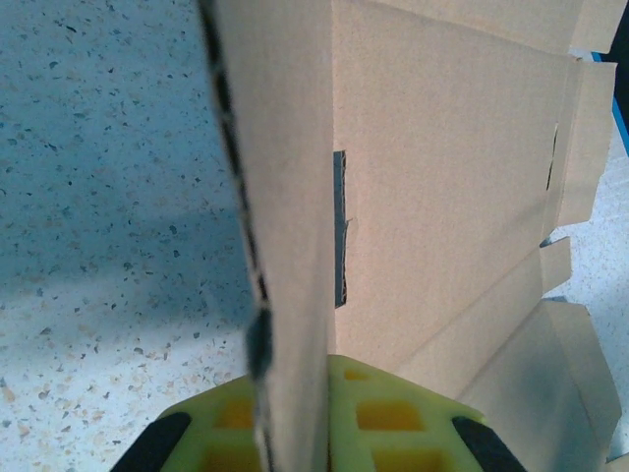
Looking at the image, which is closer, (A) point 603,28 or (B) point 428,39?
(B) point 428,39

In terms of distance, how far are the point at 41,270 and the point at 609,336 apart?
50.6cm

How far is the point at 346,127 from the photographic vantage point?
0.559 ft

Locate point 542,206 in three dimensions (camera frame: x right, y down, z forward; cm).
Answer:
(18.7, -2.4, 31.2)

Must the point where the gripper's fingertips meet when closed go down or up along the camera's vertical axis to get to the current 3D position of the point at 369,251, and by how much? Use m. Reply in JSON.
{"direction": "up", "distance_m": 0.026}

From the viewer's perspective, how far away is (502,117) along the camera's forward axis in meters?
0.246

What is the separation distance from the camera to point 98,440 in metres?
0.152

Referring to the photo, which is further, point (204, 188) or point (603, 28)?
point (603, 28)

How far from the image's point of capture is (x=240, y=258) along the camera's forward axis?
202 mm

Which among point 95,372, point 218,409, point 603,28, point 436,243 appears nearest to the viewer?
point 218,409

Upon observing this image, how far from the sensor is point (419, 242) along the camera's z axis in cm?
21.5

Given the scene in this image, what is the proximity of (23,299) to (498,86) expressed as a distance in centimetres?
27.4

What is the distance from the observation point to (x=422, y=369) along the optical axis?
0.230 metres

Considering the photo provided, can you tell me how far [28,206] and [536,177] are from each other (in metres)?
0.319

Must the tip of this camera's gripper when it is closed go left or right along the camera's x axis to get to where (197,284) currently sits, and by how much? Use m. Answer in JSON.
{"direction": "left", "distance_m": 0.059}

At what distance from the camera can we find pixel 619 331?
16.64 inches

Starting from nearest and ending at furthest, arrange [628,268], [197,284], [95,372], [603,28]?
1. [95,372]
2. [197,284]
3. [603,28]
4. [628,268]

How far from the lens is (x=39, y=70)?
0.170m

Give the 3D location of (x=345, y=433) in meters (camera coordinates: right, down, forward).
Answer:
(0.005, 0.030, 0.058)

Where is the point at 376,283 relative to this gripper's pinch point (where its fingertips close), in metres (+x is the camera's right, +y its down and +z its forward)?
(0.031, -0.009, 0.105)

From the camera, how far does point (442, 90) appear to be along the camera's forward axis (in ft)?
0.676

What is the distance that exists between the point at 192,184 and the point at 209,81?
63 millimetres

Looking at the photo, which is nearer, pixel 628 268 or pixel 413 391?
pixel 413 391

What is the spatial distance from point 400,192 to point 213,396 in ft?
0.503

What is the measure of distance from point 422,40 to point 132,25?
15.0cm

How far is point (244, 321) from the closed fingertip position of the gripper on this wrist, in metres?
0.109

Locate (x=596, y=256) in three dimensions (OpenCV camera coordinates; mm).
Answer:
(322, 24, 433)
